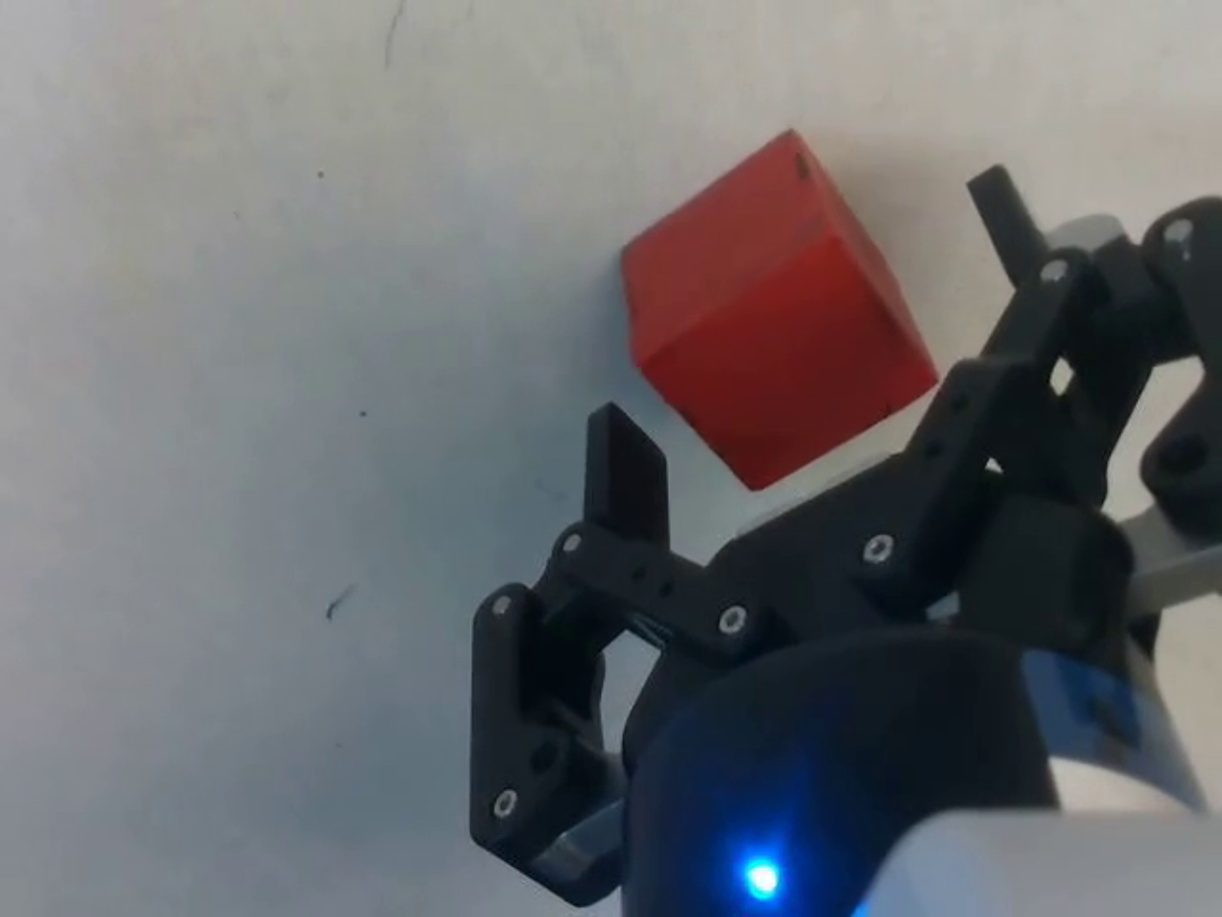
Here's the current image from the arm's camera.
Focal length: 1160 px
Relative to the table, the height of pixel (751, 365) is 5.2 centimeters.
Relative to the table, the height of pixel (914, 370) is 5.2 centimeters.
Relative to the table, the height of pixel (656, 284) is 2.8 centimeters.
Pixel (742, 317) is 5.1 centimeters above the table.
